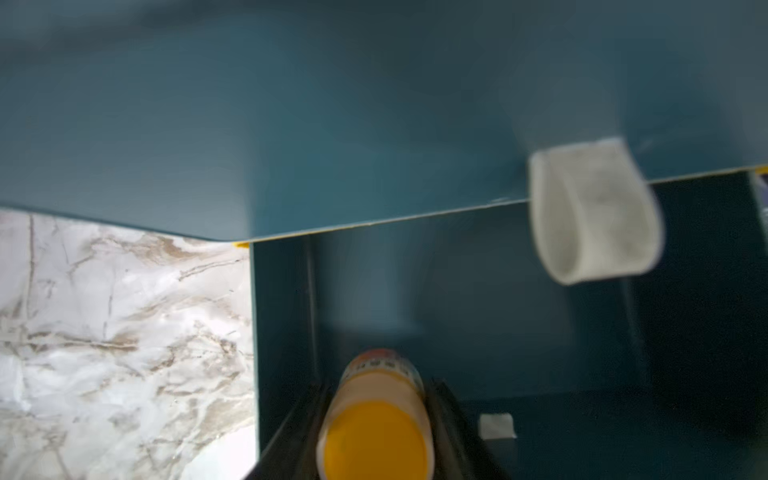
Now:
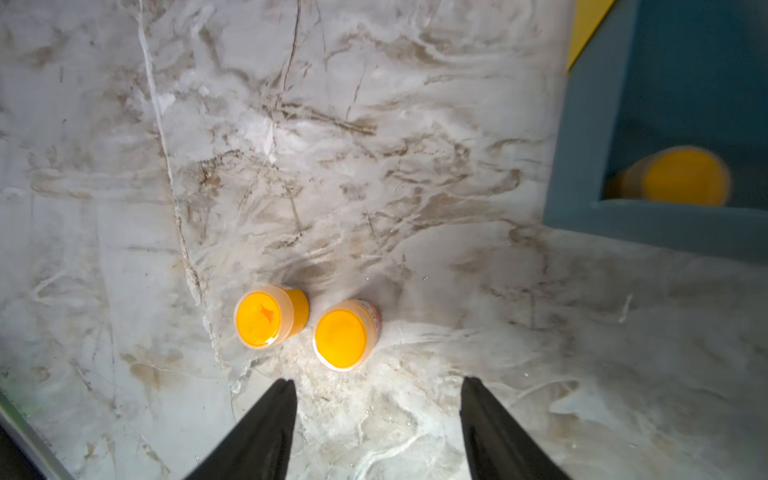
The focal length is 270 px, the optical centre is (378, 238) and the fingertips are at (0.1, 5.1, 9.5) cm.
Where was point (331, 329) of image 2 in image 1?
out of view
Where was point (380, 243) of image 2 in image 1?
[164, 475]
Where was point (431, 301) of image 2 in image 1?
out of view
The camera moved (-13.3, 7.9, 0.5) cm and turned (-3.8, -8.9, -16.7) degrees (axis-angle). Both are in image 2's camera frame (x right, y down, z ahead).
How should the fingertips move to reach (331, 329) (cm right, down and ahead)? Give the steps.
Match in image 1: out of view, so can't triangulate
Depth by eye ≈ 14.7 cm
Right of the camera ≈ -2.6 cm
Down from the camera ≈ 4.7 cm
From the fingertips = (right, down, depth) - fingertips = (-2.6, 4.7, 14.7) - (0.1, 5.1, 9.5) = (-2.7, -0.4, 5.2) cm
If I closed now, would that point be between the fingertips? no
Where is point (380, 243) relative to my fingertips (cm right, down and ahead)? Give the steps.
Match in image 1: (164, 475)
Lens distortion: small
Corrected for the turn = (164, 475) rotated by (3.8, 8.9, 16.7) degrees = (186, 368)
Parallax in x = 186 - 380 = -194 px
Pixels from centre = 186 - 378 = -192 px
Depth = (focal length * move right - pixels from centre * move ahead) / parallax = (270 * (-13.3) - (-192) * 0.5) / (-194) = (-3591 - (-96)) / (-194) = -3495 / (-194) = 18.0 cm
Right of the camera = (x - centre x) * depth / focal length = (380 - 378) * 18.0 / 270 = 0.1 cm
Down from the camera = (y - centre y) * depth / focal length = (243 - 238) * 18.0 / 270 = 0.3 cm
From the fingertips = (right, down, depth) - fingertips = (0.1, 0.3, 18.0) - (0.1, 5.1, 9.5) = (0.0, -4.8, 8.5) cm
If I closed now, would that point be between the fingertips? no
